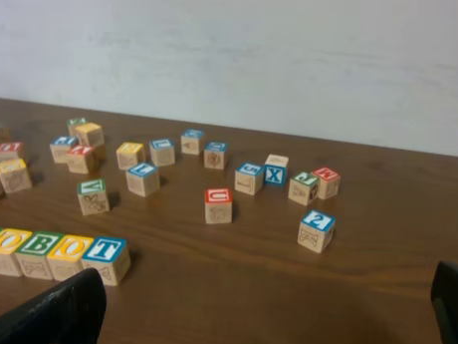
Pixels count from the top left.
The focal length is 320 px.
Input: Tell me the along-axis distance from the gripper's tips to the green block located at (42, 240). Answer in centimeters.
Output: approximately 17.5 cm
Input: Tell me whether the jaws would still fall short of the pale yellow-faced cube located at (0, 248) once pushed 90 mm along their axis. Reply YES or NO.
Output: YES
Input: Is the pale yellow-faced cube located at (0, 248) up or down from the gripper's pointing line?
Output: down
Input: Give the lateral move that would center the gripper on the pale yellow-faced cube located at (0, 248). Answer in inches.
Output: left 9.3 in
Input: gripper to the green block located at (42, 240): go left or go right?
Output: left
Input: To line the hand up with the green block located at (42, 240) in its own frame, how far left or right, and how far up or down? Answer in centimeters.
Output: left 20.6 cm, down 10.7 cm
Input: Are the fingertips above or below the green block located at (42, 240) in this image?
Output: below
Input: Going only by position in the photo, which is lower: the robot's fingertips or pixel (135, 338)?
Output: pixel (135, 338)
